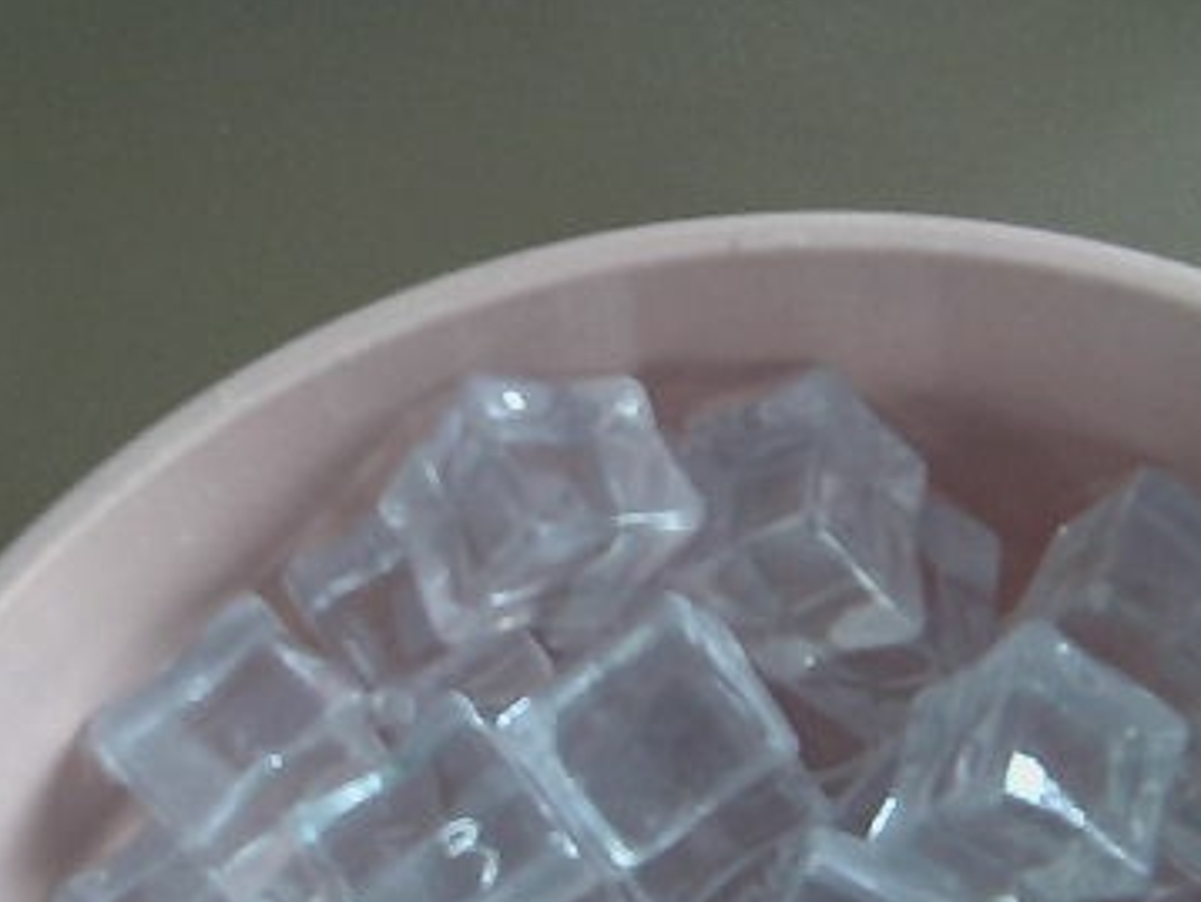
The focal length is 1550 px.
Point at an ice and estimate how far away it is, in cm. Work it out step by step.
Location: (548, 497)
Edges: (412, 570), (658, 439)
Size in pixels = √((658 − 412)² + (570 − 439)²) = 279 px
True size ≈ 2.9 cm
Depth = focal length × true size / size in pixels = 1550 × 2.9 / 279 = 16.1 cm
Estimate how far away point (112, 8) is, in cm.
24.4
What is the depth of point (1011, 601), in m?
0.17
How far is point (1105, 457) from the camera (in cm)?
16.3
